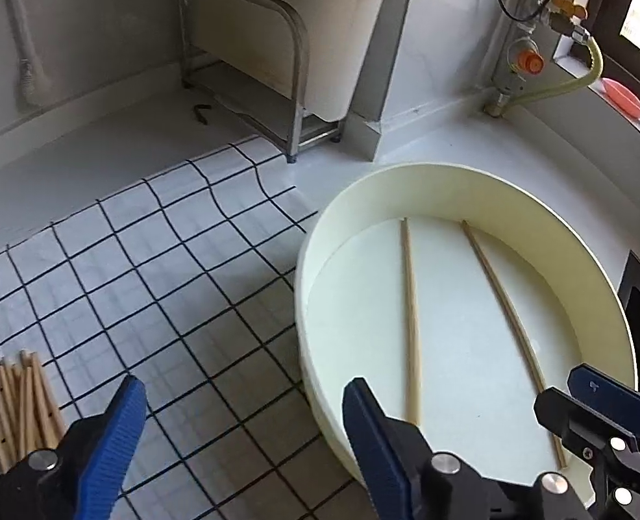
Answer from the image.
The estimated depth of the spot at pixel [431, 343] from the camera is 11.2 inches.
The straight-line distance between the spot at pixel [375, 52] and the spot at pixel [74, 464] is 16.2 inches.
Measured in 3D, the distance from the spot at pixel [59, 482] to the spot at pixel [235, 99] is 17.9 inches.
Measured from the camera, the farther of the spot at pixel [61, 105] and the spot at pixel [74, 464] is the spot at pixel [61, 105].
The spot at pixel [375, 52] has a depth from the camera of 14.4 inches.
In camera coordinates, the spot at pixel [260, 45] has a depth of 14.0 inches.
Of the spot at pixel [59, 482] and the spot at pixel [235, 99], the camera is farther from the spot at pixel [235, 99].
